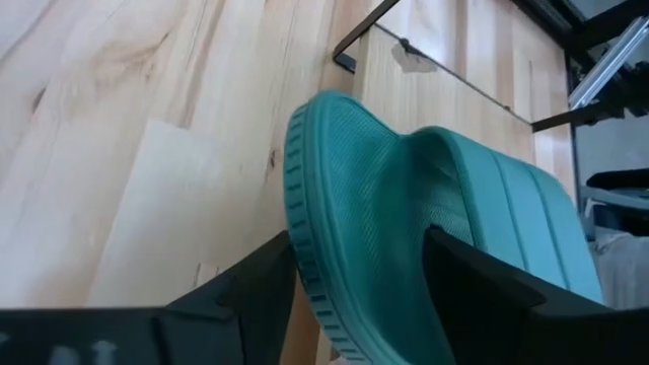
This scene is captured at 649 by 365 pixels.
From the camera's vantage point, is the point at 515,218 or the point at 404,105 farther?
the point at 404,105

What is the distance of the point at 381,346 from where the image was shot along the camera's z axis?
0.092m

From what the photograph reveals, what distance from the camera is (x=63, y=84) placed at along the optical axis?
157 mm

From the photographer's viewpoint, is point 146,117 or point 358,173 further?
point 146,117

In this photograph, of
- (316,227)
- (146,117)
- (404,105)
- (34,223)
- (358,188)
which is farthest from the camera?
(404,105)

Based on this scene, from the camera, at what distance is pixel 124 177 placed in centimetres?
16.3

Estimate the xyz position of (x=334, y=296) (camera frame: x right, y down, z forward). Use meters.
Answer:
(0.002, 0.030, 0.090)

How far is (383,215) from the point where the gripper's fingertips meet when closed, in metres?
0.014

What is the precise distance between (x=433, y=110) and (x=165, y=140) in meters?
0.175

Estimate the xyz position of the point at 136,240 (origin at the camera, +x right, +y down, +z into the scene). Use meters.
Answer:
(-0.095, 0.027, 0.161)

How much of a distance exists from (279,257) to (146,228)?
11.4 centimetres

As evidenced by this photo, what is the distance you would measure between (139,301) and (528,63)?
1.640ft

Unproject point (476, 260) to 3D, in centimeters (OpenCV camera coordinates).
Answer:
(3.6, 1.8, 7.9)

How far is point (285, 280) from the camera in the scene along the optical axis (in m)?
0.087

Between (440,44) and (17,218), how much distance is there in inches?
13.76

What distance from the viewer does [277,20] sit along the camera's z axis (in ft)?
0.753

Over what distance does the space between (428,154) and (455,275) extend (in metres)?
0.057

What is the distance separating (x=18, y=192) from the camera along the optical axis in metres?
0.141

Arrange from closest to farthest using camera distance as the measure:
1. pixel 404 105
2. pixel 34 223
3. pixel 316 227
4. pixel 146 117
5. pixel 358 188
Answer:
pixel 316 227 → pixel 358 188 → pixel 34 223 → pixel 146 117 → pixel 404 105

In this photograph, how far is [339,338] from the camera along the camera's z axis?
0.094 m

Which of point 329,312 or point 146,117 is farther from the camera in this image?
point 146,117

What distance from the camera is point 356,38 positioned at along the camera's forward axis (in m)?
0.226

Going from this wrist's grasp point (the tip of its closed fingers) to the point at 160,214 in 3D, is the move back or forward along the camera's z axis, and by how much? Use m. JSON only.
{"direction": "forward", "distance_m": 0.060}

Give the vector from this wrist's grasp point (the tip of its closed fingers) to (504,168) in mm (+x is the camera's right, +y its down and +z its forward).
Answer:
(57, -25, 14)

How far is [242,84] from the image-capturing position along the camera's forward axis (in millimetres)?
207

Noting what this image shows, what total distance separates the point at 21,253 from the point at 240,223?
0.096m

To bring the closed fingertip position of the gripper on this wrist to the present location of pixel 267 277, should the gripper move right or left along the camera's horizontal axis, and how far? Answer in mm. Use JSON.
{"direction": "left", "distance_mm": 24}
